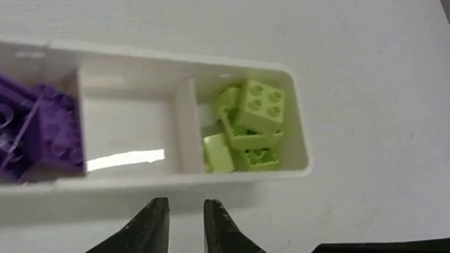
Asked to hand over the left-hand one of the two as seen in the picture, which would you give, the yellow-green legos located at column 248, row 120 or the purple legos located at column 6, row 120? Return JSON.
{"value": "the purple legos"}
Making a two-panel strip of the yellow-green legos located at column 248, row 120 and the purple legos located at column 6, row 120 arranged as they are in the photo, which panel goes on the left, the purple legos located at column 6, row 120 or the yellow-green legos located at column 248, row 120? Return JSON.
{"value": "the purple legos"}
To drag the long white tray located at column 101, row 180 away from the centre of the photo, which way should it be pulled, left or right? Return JSON.
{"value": "left"}
